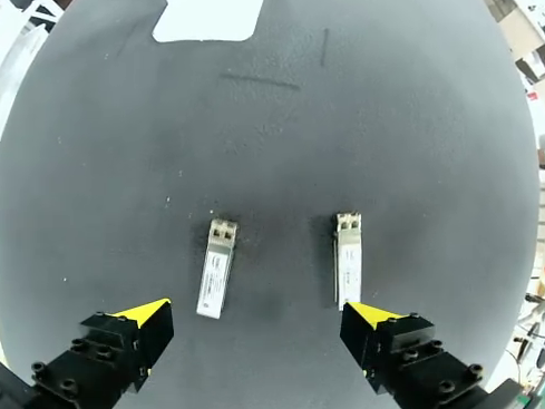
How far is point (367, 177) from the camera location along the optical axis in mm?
140

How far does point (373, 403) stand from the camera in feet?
0.430

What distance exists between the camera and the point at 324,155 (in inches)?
5.50

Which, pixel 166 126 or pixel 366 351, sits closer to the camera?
pixel 366 351

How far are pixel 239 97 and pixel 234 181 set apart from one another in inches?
2.18

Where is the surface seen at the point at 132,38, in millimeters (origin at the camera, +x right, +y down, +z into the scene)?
(-117, -148, 138)

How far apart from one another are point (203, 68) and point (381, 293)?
195 mm

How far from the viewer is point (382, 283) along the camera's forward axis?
0.137 metres

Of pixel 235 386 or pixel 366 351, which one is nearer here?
pixel 366 351

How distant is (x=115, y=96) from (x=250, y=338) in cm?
19.8

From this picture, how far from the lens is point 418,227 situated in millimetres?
140

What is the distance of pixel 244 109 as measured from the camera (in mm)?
139

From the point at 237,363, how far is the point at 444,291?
0.538 feet

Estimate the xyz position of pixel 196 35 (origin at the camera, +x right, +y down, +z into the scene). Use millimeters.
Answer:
(-54, -130, 137)

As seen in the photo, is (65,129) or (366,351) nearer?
(366,351)

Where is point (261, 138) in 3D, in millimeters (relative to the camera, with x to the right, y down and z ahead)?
(-6, -40, 138)

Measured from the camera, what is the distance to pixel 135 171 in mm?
133

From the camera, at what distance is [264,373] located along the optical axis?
0.426 feet

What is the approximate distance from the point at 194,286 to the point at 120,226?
0.064m

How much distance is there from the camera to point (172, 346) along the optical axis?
0.419 feet

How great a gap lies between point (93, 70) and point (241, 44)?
13.3cm
